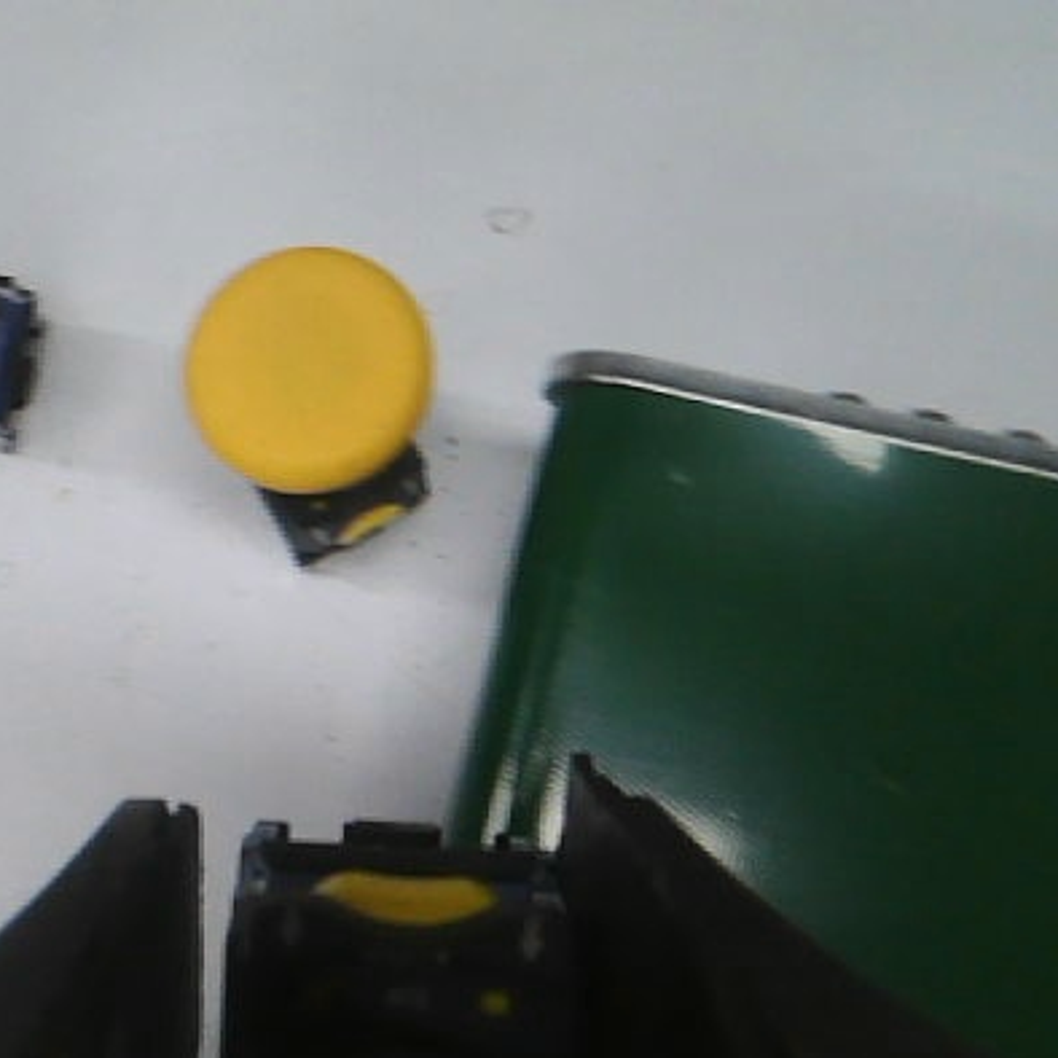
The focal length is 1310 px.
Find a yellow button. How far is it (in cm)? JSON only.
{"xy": [310, 350], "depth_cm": 19.9}
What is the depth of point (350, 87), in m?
0.29
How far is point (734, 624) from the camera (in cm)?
19.9
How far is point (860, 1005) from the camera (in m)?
0.09
